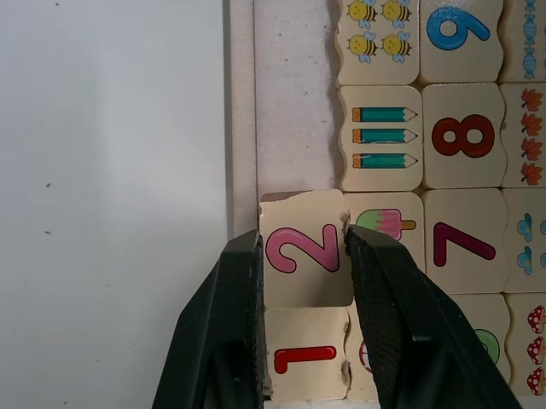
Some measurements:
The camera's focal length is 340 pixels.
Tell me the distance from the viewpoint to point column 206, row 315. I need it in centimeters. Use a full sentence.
Point column 206, row 315 lies at roughly 6.5 centimeters from the camera.
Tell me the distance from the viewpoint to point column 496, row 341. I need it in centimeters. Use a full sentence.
Point column 496, row 341 lies at roughly 11.6 centimeters from the camera.
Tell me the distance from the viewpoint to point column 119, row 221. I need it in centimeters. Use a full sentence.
Point column 119, row 221 lies at roughly 11.7 centimeters from the camera.
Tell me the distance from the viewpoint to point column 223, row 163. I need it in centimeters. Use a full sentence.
Point column 223, row 163 lies at roughly 11.6 centimeters from the camera.
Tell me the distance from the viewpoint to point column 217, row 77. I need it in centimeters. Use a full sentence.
Point column 217, row 77 lies at roughly 11.6 centimeters from the camera.
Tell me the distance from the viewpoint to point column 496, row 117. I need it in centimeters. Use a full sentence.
Point column 496, row 117 lies at roughly 11.4 centimeters from the camera.
